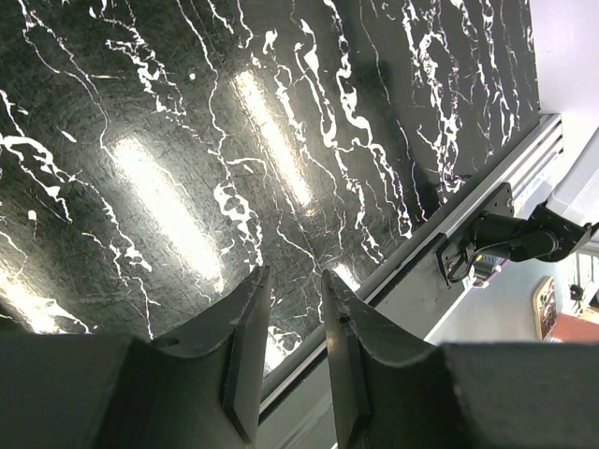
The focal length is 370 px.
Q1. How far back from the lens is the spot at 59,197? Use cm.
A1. 25.5 centimeters

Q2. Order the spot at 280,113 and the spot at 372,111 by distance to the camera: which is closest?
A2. The spot at 280,113

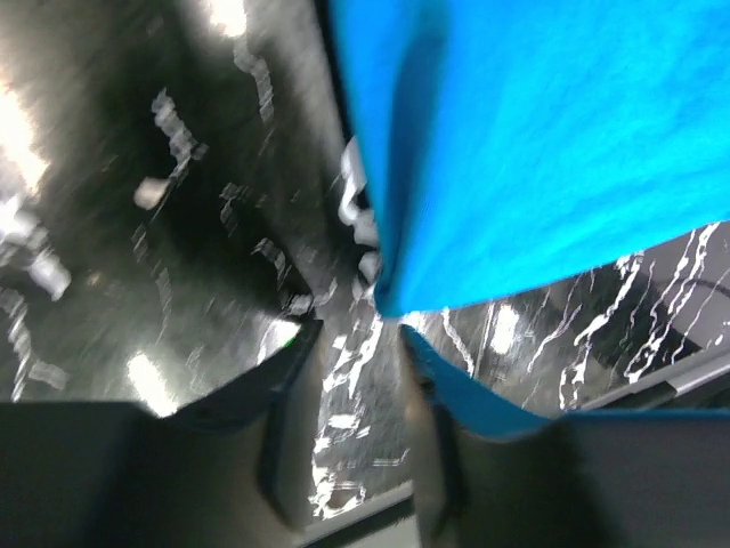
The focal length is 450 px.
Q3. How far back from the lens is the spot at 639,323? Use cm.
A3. 25.5 centimeters

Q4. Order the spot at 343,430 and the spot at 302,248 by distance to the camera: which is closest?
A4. The spot at 302,248

